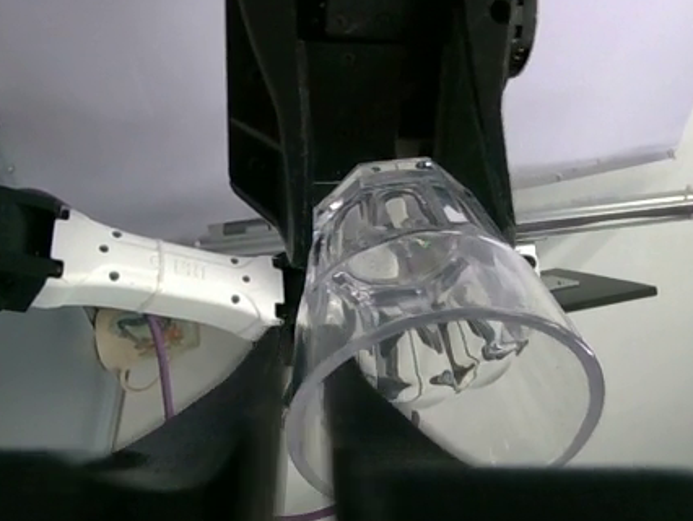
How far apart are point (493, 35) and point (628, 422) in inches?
57.49

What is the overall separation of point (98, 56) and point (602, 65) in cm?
58.2

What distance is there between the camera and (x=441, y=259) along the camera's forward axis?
0.393 ft

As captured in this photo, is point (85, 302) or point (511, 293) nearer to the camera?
point (511, 293)

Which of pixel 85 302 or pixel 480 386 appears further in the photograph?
pixel 85 302

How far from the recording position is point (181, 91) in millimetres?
699

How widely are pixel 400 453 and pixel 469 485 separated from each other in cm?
4.2

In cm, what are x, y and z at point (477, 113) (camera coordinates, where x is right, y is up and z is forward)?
(3.6, 4.1, 17.9)

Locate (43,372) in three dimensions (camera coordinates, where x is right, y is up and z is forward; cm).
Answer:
(-36.3, -13.3, 74.9)

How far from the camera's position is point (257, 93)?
0.659ft

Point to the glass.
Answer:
(440, 310)

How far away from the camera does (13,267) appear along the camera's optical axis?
1.360 feet

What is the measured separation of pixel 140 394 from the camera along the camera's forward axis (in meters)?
1.019

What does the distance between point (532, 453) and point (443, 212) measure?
0.055 metres

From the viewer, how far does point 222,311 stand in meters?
0.515

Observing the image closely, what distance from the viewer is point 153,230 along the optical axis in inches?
32.72

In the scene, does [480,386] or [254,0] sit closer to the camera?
[480,386]

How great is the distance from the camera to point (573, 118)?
0.821 meters
